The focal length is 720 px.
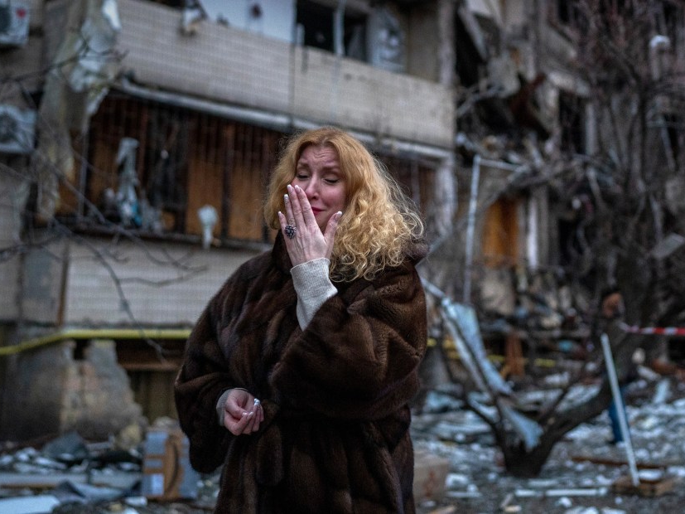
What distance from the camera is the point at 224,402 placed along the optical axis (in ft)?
7.51

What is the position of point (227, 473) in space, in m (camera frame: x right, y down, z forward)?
(-0.37, 0.69, 2.30)

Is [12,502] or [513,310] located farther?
[513,310]

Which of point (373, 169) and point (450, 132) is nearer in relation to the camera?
point (373, 169)

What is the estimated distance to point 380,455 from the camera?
2226 millimetres

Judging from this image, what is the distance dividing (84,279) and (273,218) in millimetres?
6381

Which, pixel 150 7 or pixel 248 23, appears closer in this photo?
pixel 150 7

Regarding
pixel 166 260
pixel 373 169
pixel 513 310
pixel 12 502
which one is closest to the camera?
pixel 373 169

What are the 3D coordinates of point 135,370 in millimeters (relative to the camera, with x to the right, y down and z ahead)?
(-2597, 1418, 9024)

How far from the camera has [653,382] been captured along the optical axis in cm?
1269

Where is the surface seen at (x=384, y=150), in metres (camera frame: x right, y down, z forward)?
(0.67, -1.69, 11.49)

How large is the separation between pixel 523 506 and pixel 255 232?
6011mm

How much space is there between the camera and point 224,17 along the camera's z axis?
10.9m

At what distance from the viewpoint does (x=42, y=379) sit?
831cm

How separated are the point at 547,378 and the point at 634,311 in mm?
6608

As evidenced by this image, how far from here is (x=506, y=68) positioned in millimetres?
13851

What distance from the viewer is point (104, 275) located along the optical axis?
8560 mm

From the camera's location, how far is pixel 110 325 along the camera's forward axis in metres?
8.56

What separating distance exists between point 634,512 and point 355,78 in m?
8.18

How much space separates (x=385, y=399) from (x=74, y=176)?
7523 millimetres

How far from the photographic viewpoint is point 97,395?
8217 millimetres

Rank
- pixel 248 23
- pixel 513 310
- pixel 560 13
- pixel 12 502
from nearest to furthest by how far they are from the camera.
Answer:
1. pixel 12 502
2. pixel 248 23
3. pixel 513 310
4. pixel 560 13

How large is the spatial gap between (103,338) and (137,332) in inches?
15.2
